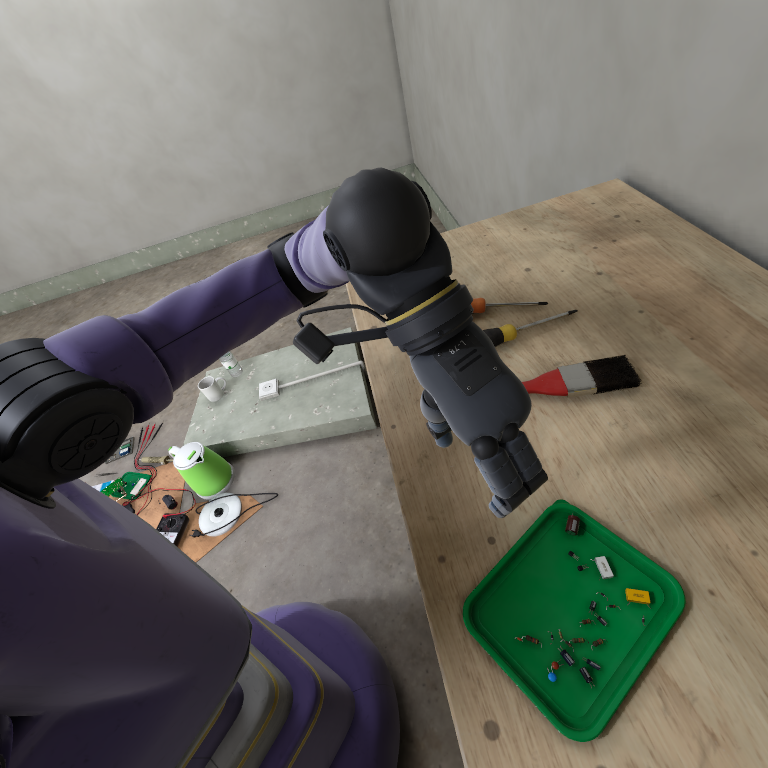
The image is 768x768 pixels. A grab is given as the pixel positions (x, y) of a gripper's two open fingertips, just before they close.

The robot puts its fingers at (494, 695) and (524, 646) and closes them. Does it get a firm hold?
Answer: Yes

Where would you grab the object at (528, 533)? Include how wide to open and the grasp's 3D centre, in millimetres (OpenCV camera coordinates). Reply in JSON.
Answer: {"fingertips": [[621, 650], [655, 681]], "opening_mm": 30, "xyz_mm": [226, 251, 366]}

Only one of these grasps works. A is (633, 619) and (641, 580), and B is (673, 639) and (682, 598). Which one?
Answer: A

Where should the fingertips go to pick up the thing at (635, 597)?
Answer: [[634, 576], [638, 623]]

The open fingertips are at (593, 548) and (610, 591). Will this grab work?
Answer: Yes

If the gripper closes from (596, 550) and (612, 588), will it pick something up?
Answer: Yes

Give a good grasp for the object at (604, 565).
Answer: [[595, 548], [610, 591]]

